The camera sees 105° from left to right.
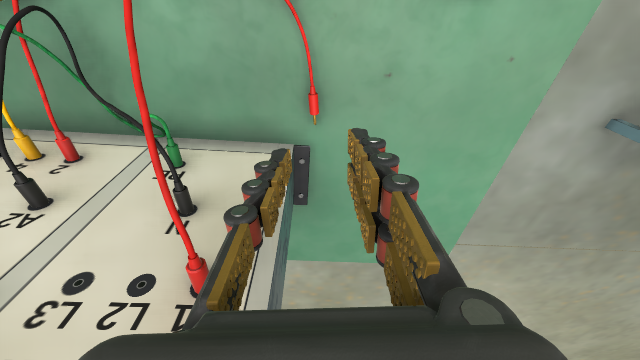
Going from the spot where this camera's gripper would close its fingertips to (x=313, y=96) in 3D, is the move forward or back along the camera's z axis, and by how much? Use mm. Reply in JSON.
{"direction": "forward", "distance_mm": 149}

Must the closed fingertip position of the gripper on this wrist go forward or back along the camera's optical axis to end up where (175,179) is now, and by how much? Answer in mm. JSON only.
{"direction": "forward", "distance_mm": 54}

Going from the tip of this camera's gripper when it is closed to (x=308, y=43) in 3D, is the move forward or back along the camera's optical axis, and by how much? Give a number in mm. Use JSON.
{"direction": "forward", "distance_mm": 125}

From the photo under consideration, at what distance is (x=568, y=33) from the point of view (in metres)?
0.290

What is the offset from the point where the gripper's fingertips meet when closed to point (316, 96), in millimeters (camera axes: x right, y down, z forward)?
(-4, -101, 151)

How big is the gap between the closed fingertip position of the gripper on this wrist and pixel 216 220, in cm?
13.1

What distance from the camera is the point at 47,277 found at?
18.3 cm

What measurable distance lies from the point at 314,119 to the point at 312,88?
1.66 inches

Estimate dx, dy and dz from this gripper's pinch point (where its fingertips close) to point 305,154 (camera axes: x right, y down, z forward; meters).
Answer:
(-0.022, -0.032, 0.210)

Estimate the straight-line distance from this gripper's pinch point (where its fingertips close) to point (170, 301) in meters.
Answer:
0.141

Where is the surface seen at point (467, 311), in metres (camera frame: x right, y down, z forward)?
(0.030, 0.027, 0.051)

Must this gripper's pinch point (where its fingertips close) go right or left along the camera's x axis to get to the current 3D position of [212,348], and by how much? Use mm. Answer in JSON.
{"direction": "left", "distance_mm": 19}

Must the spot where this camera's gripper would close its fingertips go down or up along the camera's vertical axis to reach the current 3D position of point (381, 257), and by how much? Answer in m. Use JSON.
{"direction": "down", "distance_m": 0.044}

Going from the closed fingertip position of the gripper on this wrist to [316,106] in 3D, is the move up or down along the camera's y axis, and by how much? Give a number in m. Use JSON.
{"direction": "up", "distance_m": 0.090}

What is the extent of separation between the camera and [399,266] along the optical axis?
0.097m

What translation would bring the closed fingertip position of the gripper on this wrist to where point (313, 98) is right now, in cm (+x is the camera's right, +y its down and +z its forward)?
(-0.8, -9.9, 15.1)

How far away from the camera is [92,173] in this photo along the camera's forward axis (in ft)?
0.935

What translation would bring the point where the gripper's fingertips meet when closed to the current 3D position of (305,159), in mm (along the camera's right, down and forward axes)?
(-22, -25, 216)
